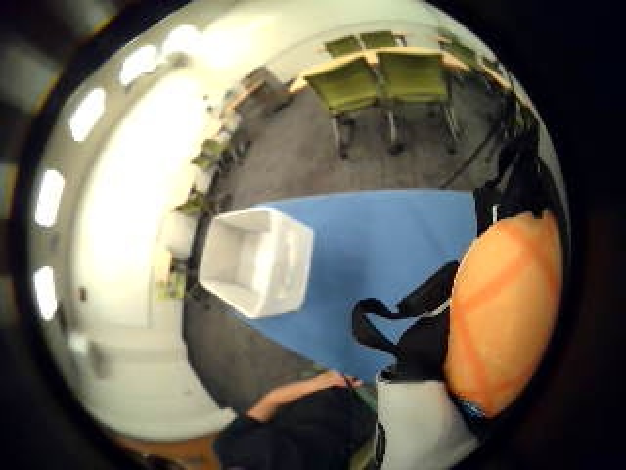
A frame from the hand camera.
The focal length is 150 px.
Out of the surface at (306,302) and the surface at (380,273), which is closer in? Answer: the surface at (380,273)
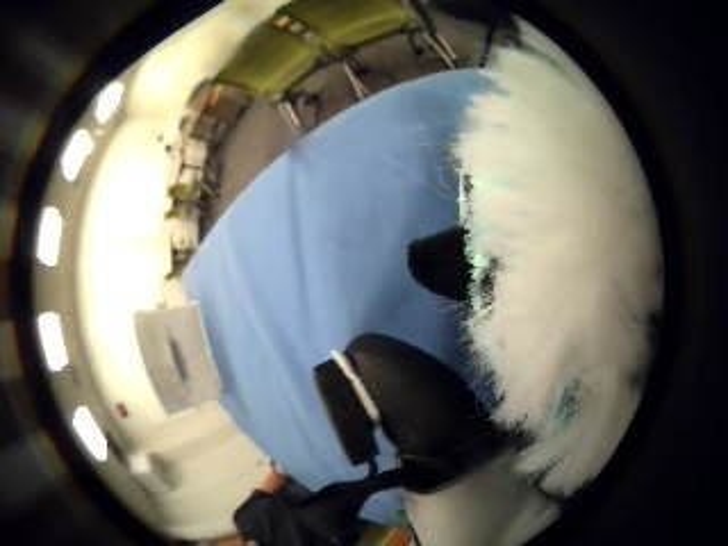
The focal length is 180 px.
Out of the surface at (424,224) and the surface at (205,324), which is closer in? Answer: the surface at (424,224)
